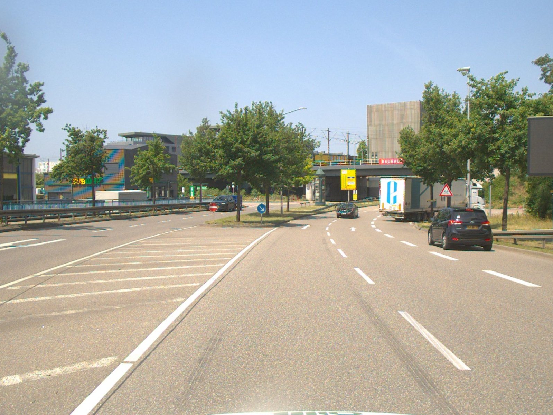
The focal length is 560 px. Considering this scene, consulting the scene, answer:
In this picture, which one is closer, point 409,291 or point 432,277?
point 409,291

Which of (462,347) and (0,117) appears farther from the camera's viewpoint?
(0,117)

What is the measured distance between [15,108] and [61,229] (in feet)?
19.8

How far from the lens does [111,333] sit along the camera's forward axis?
6.61 m

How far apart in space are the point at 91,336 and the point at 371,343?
10.5 feet

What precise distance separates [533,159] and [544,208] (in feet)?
95.9

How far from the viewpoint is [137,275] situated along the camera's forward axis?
1183 centimetres

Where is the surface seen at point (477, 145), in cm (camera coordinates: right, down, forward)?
(999, -294, 2750)

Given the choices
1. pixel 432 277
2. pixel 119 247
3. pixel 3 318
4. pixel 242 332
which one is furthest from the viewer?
pixel 119 247

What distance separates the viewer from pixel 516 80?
80.0 feet

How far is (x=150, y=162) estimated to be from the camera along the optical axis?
5021cm

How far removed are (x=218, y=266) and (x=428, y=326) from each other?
24.2 feet

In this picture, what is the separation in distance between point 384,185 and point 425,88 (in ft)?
51.9

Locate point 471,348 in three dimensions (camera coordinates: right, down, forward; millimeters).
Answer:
(2170, 1491, 6164)

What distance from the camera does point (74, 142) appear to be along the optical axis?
127 feet

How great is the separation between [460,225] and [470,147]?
26.8 feet

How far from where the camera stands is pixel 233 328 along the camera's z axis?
6913 mm

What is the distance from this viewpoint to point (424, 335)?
667 centimetres

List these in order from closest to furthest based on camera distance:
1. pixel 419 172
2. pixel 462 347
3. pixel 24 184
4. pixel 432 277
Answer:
pixel 462 347
pixel 432 277
pixel 419 172
pixel 24 184

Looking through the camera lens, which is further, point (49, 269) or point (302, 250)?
point (302, 250)

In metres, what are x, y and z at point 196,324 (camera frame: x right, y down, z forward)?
(-1.01, 1.41, 7.11)

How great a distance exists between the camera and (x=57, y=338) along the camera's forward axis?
6.35 m

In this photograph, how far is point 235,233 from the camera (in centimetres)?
2844
